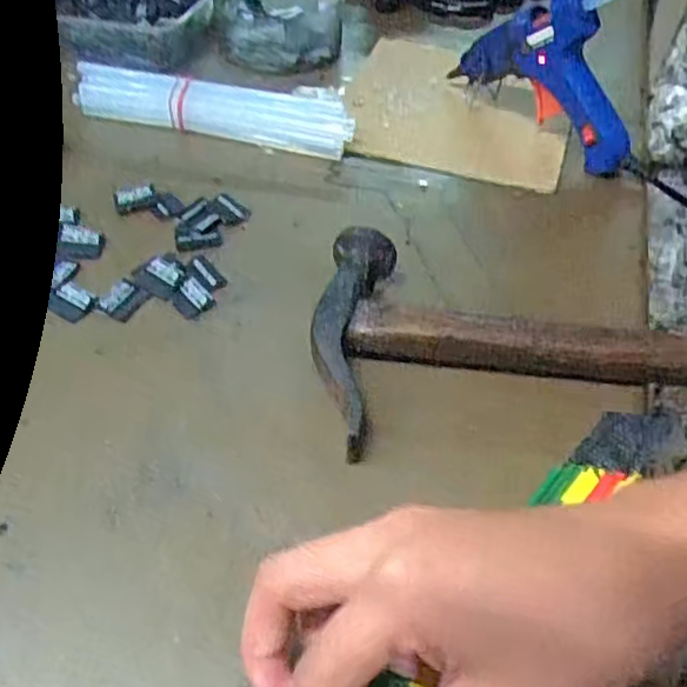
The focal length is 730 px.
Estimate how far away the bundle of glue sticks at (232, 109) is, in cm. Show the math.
Endpoints: (77, 84), (353, 133)
Physical span ~ 18.5 cm
Span in pixels = sqrt((353 - 77)**2 + (133 - 84)**2) = 280 px
Distance = focal length * physical span / span in pixels = 730 * 18.5 / 280 = 48.2 cm
